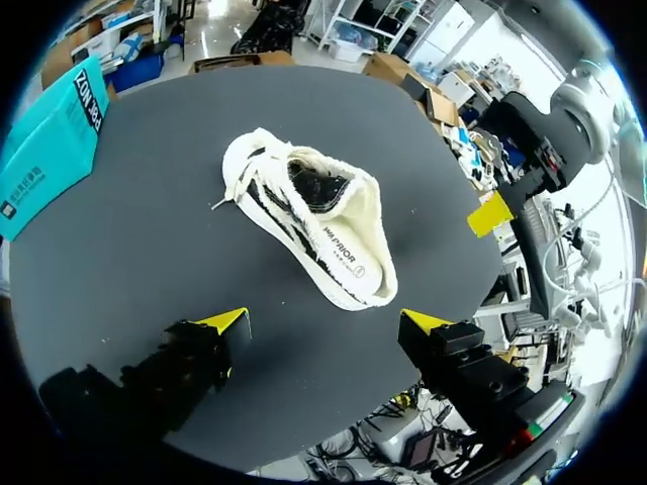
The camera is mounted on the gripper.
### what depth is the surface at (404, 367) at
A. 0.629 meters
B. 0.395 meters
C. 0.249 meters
C

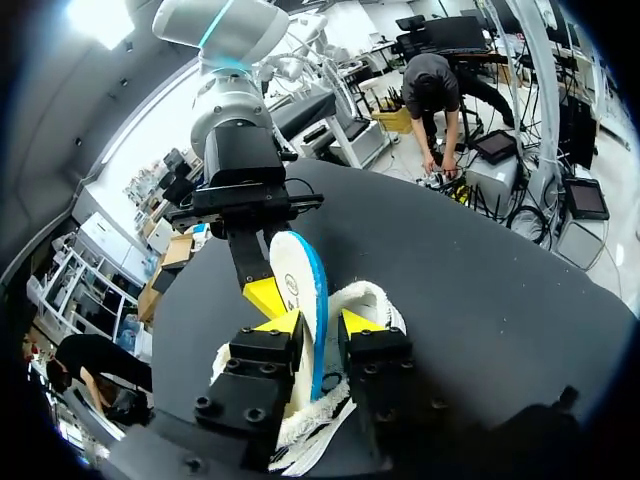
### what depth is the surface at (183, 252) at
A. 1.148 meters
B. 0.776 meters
A

